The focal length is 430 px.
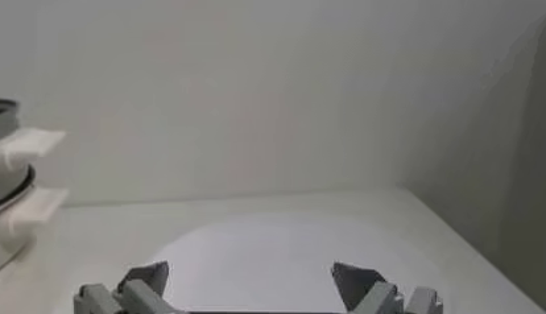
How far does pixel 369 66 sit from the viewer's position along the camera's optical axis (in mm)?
707

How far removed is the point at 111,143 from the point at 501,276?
1.908 feet

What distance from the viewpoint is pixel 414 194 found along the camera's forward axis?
0.78 meters

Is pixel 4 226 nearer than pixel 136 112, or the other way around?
pixel 4 226

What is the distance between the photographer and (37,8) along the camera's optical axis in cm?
63.7

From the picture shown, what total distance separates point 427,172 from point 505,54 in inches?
8.61

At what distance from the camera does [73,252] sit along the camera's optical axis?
1.853ft

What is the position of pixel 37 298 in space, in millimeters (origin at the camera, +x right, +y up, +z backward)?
(-233, -140, -401)

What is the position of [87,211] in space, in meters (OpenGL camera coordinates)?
(-0.313, -0.092, -0.698)

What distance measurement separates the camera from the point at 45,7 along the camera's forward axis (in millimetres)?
637

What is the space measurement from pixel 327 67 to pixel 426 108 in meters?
0.18

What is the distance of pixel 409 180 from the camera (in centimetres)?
76.7

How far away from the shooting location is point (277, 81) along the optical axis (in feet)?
2.29

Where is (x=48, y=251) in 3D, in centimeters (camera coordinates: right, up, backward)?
(-24.6, -10.3, -44.7)

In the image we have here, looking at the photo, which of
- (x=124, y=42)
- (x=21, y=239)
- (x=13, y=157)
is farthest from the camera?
(x=124, y=42)

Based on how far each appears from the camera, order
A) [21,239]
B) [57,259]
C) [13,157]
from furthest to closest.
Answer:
[57,259], [21,239], [13,157]

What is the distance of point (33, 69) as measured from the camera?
659 mm

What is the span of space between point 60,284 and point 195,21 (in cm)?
42.2

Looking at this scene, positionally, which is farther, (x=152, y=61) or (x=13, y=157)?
(x=152, y=61)

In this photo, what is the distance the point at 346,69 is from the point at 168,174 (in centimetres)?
34.0

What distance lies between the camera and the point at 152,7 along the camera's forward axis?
25.63 inches

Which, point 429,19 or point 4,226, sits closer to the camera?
point 4,226

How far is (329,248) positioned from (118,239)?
297 millimetres
